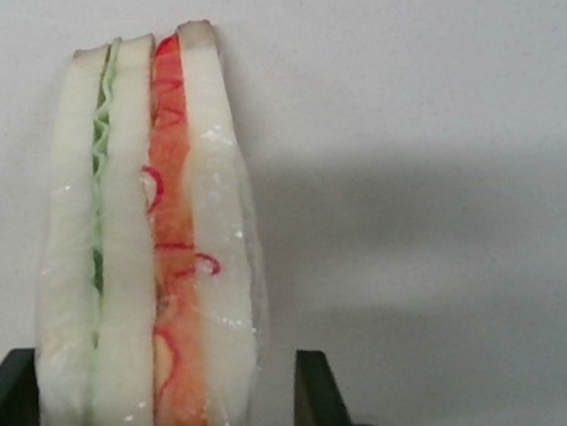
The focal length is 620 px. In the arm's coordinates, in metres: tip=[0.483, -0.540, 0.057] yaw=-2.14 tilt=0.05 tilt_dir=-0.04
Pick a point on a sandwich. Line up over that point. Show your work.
Sandwich: at (156, 281)
Going straight down, the gripper lands at: (171, 373)
Gap right in the image ≈ -0.002 m
Gap up in the image ≈ 0.029 m
Image right, in the arm's axes = (cos(yaw), sin(yaw)) = (cos(-2.14), sin(-2.14)) = (-0.539, -0.842)
Image up, in the arm's axes = (-sin(yaw), cos(yaw)) = (0.842, -0.539)
Move = gap right × image right + gap up × image up = -0.002 × (-0.539, -0.842) + 0.029 × (0.842, -0.539) = (0.025, -0.014) m
New position = tip + move = (0.483, -0.540) + (0.025, -0.014) = (0.508, -0.554) m
Length of the move = √(0.025² + (-0.014)²) = 0.029 m
Lined up before moving (within 0.02 m)? 0.029 ≥ 0.02, so no
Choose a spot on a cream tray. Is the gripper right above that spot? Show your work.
Cream tray: at (502, 24)
Going straight down, the gripper lands at: (171, 373)
Gap right in the image ≈ 0.106 m
Gap up in the image ≈ 0.095 m
Image right, in the arm's axes = (cos(yaw), sin(yaw)) = (cos(-2.14), sin(-2.14)) = (-0.539, -0.842)
Image up, in the arm's axes = (-sin(yaw), cos(yaw)) = (0.842, -0.539)
Move = gap right × image right + gap up × image up = 0.106 × (-0.539, -0.842) + 0.095 × (0.842, -0.539) = (0.023, -0.140) m
New position = tip + move = (0.483, -0.540) + (0.023, -0.140) = (0.506, -0.680) m
Length of the move = √(0.023² + (-0.140)²) = 0.142 m
Lined up (within 0.02 m)? 0.142 ≥ 0.02, so no
